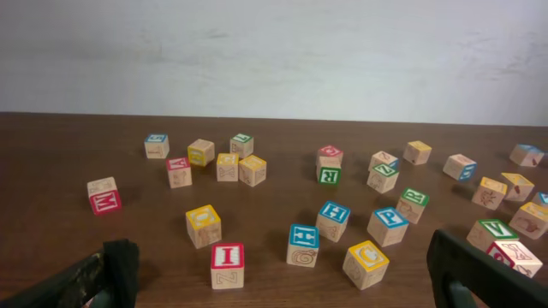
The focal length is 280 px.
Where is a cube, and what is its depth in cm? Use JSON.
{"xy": [366, 260], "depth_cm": 27.1}
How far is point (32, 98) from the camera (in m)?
0.571
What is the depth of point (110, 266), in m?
0.077
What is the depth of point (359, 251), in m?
0.281
